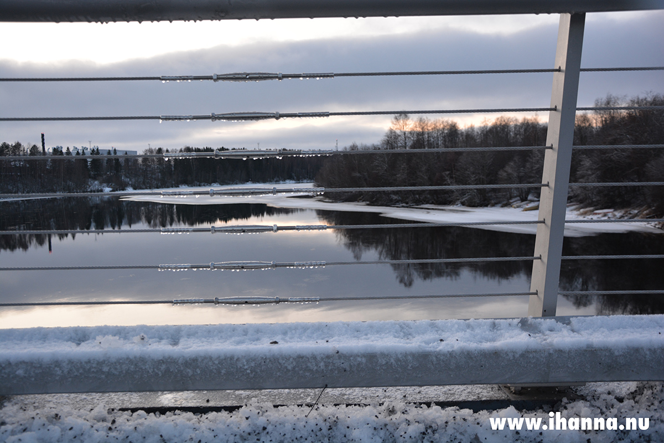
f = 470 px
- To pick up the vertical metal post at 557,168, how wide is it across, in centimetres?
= 7
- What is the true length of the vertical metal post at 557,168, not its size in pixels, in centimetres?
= 85
